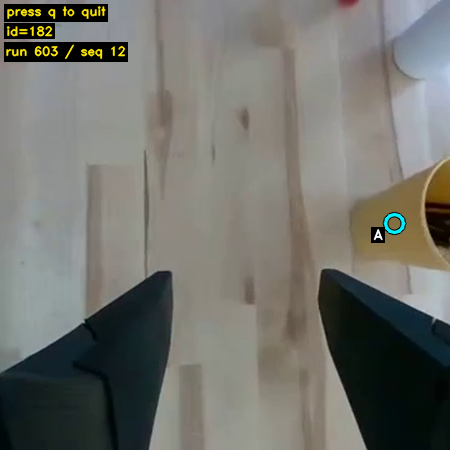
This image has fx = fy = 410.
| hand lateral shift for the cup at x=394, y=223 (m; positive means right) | 0.114 |
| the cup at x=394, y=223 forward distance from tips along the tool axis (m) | 0.169 |
